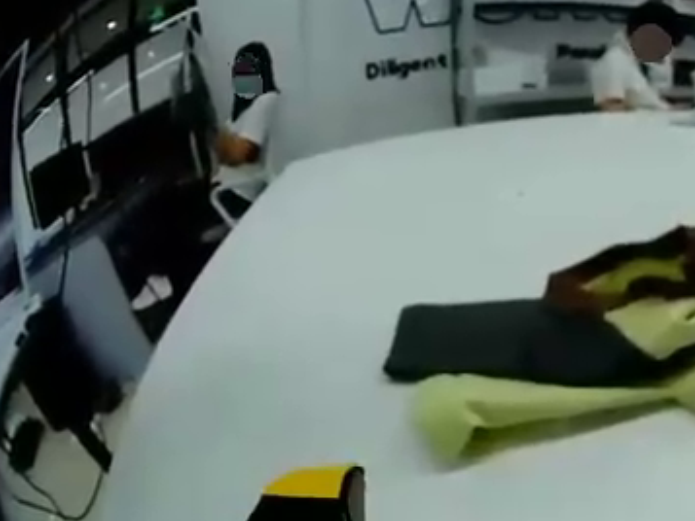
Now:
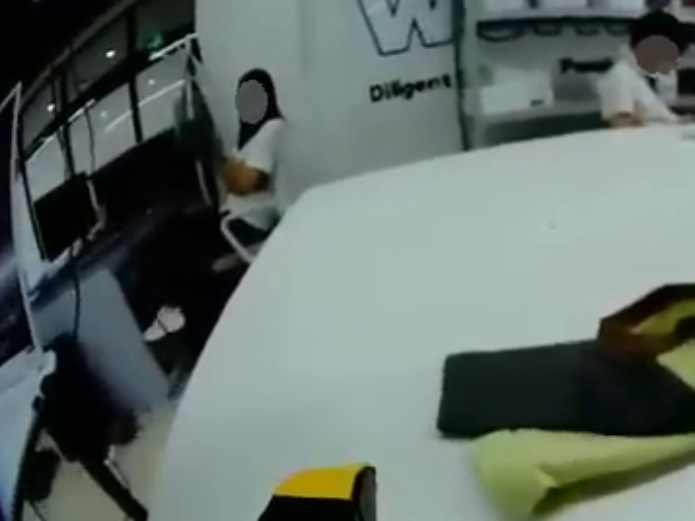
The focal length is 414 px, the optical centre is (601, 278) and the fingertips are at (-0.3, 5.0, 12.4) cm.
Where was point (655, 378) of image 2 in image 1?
[600, 334]
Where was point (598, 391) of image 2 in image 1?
[541, 343]
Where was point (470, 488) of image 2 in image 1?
[407, 428]
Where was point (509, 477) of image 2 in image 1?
[443, 417]
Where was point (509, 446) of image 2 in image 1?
[448, 389]
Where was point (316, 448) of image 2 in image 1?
[273, 396]
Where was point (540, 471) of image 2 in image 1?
[469, 411]
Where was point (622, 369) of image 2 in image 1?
[569, 324]
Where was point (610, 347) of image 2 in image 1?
[559, 302]
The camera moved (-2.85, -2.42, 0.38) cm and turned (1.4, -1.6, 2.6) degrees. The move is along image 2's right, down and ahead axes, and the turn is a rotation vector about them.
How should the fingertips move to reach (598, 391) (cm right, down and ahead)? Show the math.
In image 1: (541, 343)
Lens distortion: small
Corrected for the turn = (541, 343) rotated by (-1.4, 1.6, -2.6) degrees = (556, 356)
Shift in x = 556 − 598 = -42 px
Pixels from centre = 556 − 601 = -45 px
Depth = (focal length × move right − pixels from centre × move ahead) ÷ shift = (414 × (-2.85) − (-45) × 0.38) ÷ (-42) = (-1179.9 − (-17.1)) ÷ (-42) = -1162.8 ÷ (-42) = 27.7 cm
Right of the camera ≈ -0.2 cm
Down from the camera ≈ 7.7 cm
Offset = (right, down, depth) − fingertips = (-0.2, 7.7, 27.7) − (-0.3, 5.0, 12.4) = (0.1, 2.7, 15.3) cm
Would closing now pinch that exact spot? no
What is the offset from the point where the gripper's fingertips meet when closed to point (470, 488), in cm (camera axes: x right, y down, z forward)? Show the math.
In image 1: (407, 428)
Lens distortion: too large to triangulate
Depth ≈ 21.8 cm
Right of the camera ≈ -8.0 cm
Down from the camera ≈ 12.7 cm
Offset = (right, down, depth) − fingertips = (-8.0, 12.7, 21.8) − (-0.3, 5.0, 12.4) = (-7.7, 7.7, 9.4) cm
Would closing now pinch that exact spot? no
